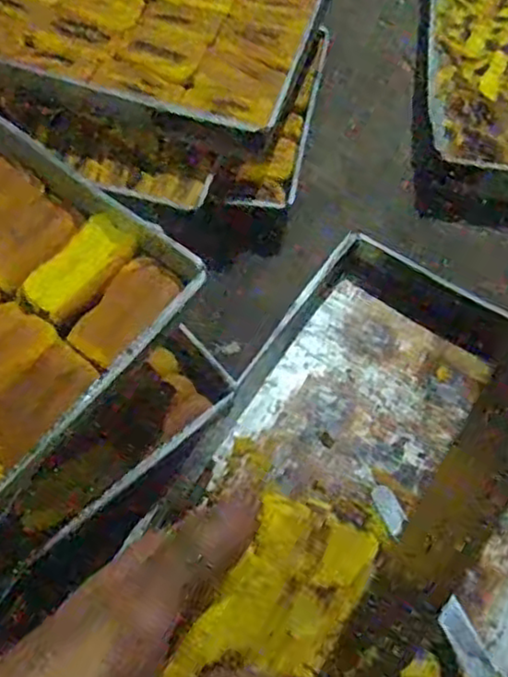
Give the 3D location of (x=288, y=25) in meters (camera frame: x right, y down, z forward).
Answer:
(0.046, -0.428, 0.966)

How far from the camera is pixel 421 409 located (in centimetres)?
85.8

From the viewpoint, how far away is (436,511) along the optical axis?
2.706ft

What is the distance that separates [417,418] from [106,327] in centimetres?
40.5

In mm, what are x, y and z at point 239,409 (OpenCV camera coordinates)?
(-18, 82, 819)

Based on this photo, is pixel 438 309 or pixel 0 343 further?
pixel 438 309

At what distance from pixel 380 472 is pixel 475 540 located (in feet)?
0.410

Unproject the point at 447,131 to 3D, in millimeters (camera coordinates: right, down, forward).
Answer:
(286, -307, 1067)

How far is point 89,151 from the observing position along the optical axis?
0.889 metres

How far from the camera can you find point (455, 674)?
0.713 m

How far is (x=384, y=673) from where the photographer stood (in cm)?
72.6

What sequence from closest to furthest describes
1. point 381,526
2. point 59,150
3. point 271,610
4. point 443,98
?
1. point 271,610
2. point 381,526
3. point 59,150
4. point 443,98

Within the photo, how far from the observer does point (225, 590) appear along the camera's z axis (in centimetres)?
24.6

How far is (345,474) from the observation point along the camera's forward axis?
2.646 ft

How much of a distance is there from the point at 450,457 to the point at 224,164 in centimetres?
45.0

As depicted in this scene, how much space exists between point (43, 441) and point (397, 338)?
0.490m

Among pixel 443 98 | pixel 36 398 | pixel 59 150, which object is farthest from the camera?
pixel 443 98

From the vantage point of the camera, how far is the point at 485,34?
1213mm

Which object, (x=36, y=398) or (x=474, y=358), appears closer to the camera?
(x=36, y=398)

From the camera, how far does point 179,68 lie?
36.87 inches

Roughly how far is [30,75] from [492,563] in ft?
2.673

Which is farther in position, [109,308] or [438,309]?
[438,309]

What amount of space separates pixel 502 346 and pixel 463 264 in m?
0.141
